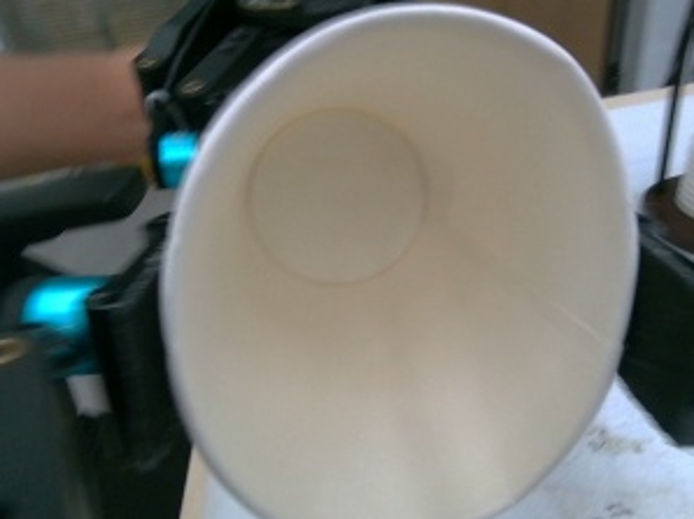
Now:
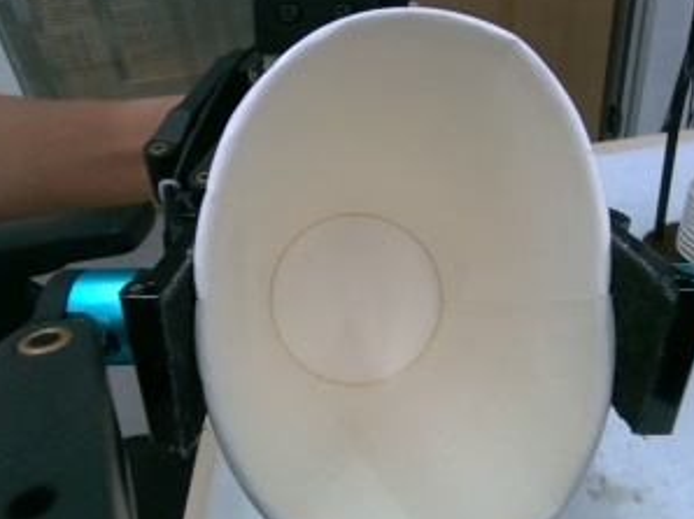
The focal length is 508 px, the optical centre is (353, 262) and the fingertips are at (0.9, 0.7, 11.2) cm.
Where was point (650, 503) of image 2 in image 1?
[650, 453]
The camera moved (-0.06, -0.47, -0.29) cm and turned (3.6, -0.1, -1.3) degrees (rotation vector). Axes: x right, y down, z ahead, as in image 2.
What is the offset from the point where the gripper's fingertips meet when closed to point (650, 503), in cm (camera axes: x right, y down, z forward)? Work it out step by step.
In image 1: (650, 453)
Lens distortion: small
Corrected for the turn = (650, 453) rotated by (-3.6, 0.1, 1.3) degrees = (654, 498)
Shift in y = 498 − 503 = -5 px, too small to triangulate
Depth by eye ≈ 20.5 cm
Right of the camera ≈ 12.1 cm
Down from the camera ≈ 9.9 cm
Offset = (right, down, depth) − fingertips = (12.1, 9.9, 20.5) − (0.9, 0.7, 11.2) = (11.2, 9.2, 9.3) cm
Between the fingers? no
